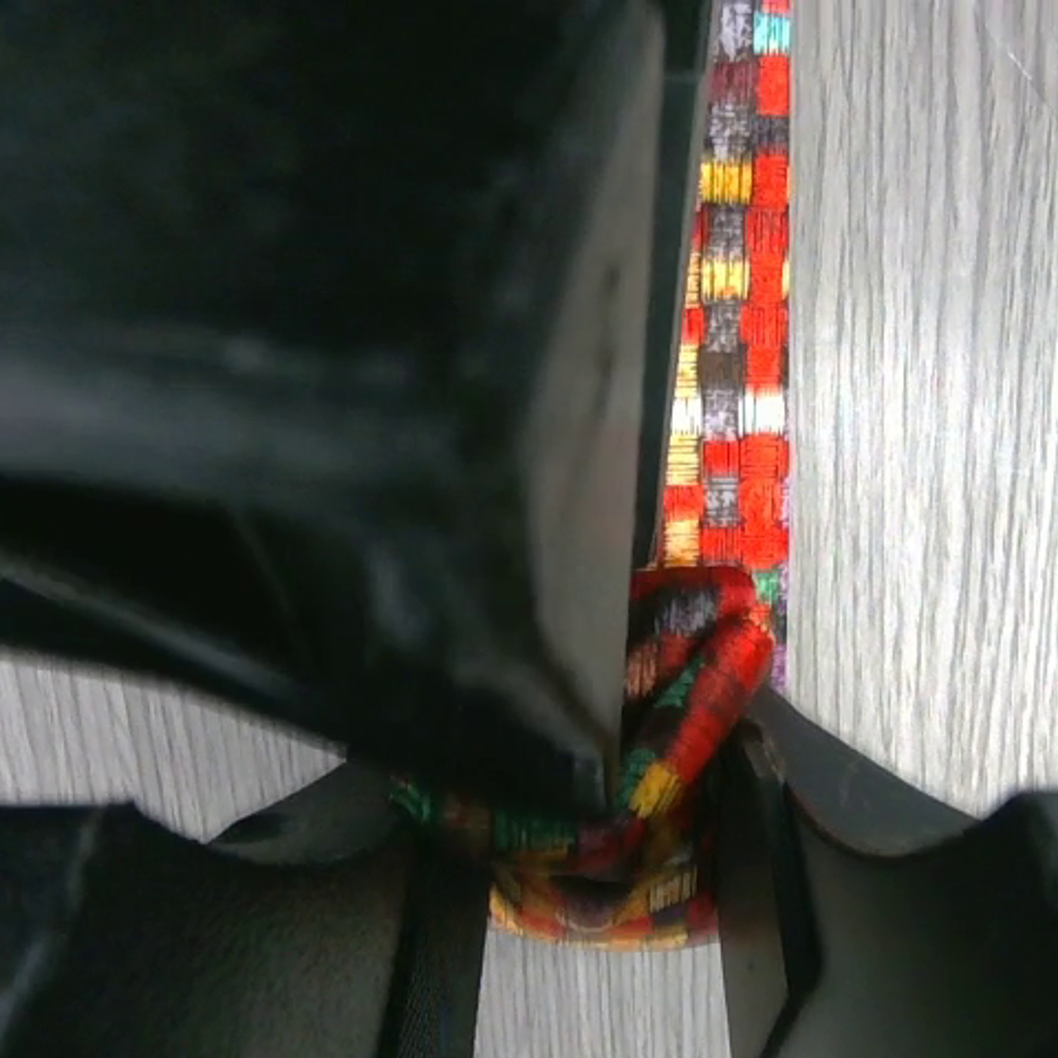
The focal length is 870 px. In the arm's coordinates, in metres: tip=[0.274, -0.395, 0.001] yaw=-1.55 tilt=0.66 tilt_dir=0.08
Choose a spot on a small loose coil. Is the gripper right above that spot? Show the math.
Small loose coil: pixel (662, 761)
Where the gripper would land: (610, 639)
Gap right in the picture ≈ 0.008 m
Gap up in the picture ≈ 0.000 m
Picture right, in the arm's axes = (cos(yaw), sin(yaw)) = (cos(-1.55), sin(-1.55)) = (0.021, -1.000)
Picture up, in the arm's axes = (-sin(yaw), cos(yaw)) = (1.000, 0.021)
Move = gap right × picture right + gap up × picture up = 0.008 × (0.021, -1.000) + 0.000 × (1.000, 0.021) = (0.000, -0.008) m
Goal = tip + move = (0.274, -0.395) + (0.000, -0.008) = (0.274, -0.403) m
Length of the move = √(0.000² + (-0.008)²) = 0.008 m
Lined up (within 0.02 m)? 0.008 < 0.02, so yes
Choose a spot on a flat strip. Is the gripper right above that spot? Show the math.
Flat strip: pixel (737, 331)
Where the gripper would land: (610, 639)
Gap right in the picture ≈ 0.019 m
Gap up in the picture ≈ 0.052 m
Picture right, in the arm's axes = (cos(yaw), sin(yaw)) = (cos(-1.55), sin(-1.55)) = (0.021, -1.000)
Picture up, in the arm's axes = (-sin(yaw), cos(yaw)) = (1.000, 0.021)
Move = gap right × picture right + gap up × picture up = 0.019 × (0.021, -1.000) + 0.052 × (1.000, 0.021) = (0.052, -0.018) m
Goal = tip + move = (0.274, -0.395) + (0.052, -0.018) = (0.326, -0.413) m
Length of the move = √(0.052² + (-0.018)²) = 0.055 m
Lined up (within 0.02 m)? 0.055 ≥ 0.02, so no
